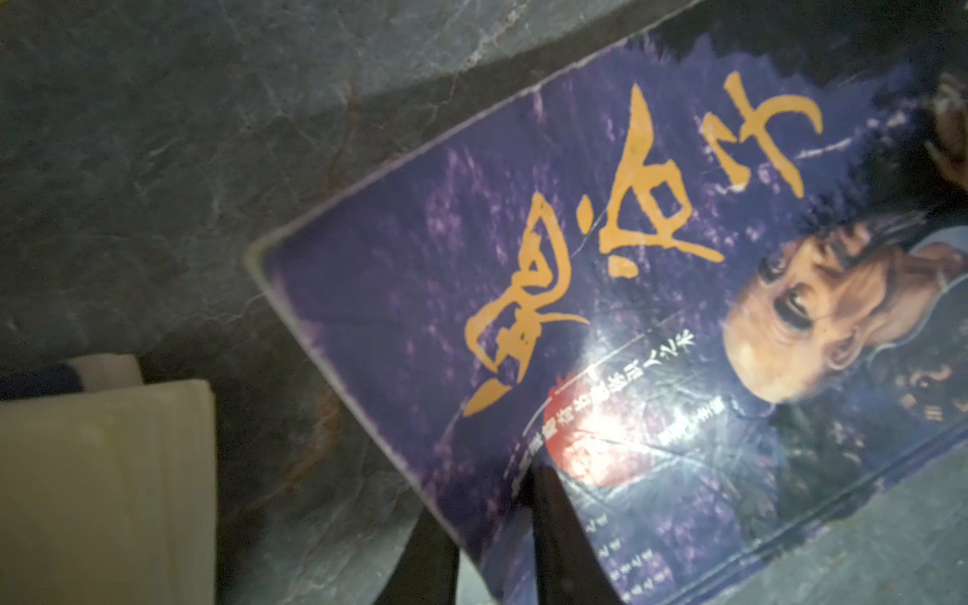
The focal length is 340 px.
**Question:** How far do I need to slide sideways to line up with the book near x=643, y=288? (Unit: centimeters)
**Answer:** Right: 4.4 centimeters

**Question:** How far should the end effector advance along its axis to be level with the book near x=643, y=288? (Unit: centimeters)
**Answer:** 2.4 centimeters

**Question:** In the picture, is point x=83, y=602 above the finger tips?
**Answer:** No

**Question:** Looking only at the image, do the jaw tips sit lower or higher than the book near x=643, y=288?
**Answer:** Lower

